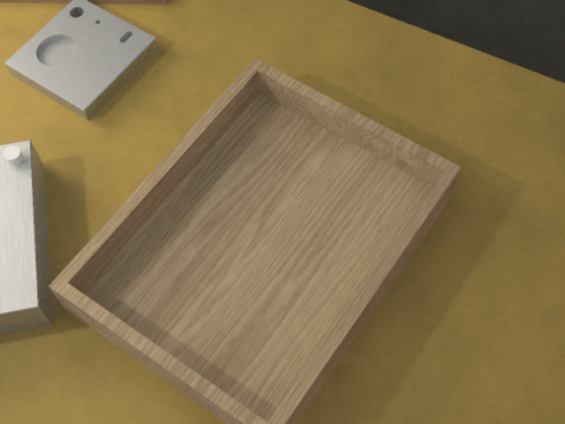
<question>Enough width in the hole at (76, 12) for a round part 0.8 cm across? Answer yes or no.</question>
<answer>Yes</answer>
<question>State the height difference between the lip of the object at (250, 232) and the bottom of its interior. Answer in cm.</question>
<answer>2.7 cm</answer>
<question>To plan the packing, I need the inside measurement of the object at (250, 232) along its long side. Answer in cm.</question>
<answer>20.9 cm</answer>
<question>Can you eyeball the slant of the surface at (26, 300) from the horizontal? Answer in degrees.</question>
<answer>0 deg</answer>
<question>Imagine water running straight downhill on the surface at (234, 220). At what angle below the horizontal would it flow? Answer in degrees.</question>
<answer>0 deg</answer>
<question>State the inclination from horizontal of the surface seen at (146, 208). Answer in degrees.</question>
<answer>90 deg</answer>
